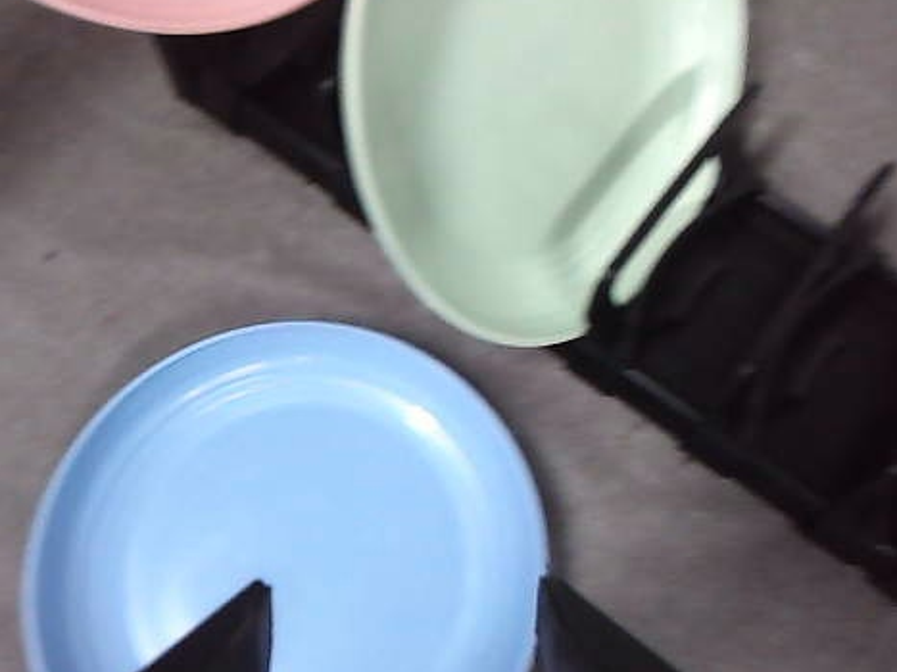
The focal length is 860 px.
In the gripper's forward direction, the gap from the tips to the black slotted rack near (807, 367) measures 241 mm.
The off-center distance of the black slotted rack near (807, 367) from the gripper centerline is 171 mm to the right.
